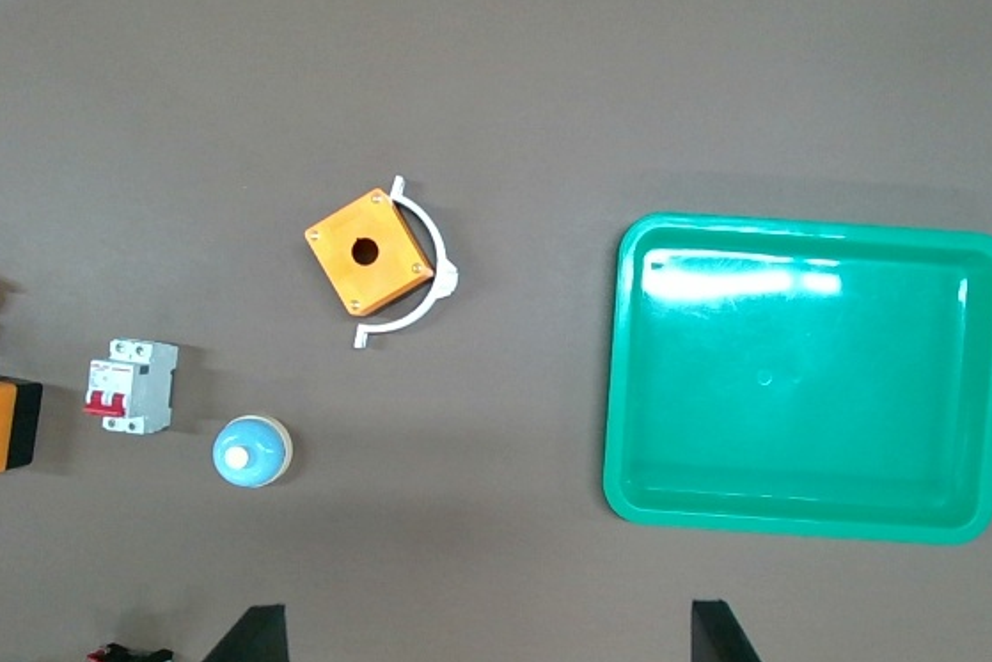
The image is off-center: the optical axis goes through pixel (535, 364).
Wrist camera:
<question>What is the position of the breaker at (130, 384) expressed in the camera frame? Axes: x right, y down, z forward. Answer in centimeters.</question>
<answer>(-32.8, 1.6, 55.3)</answer>
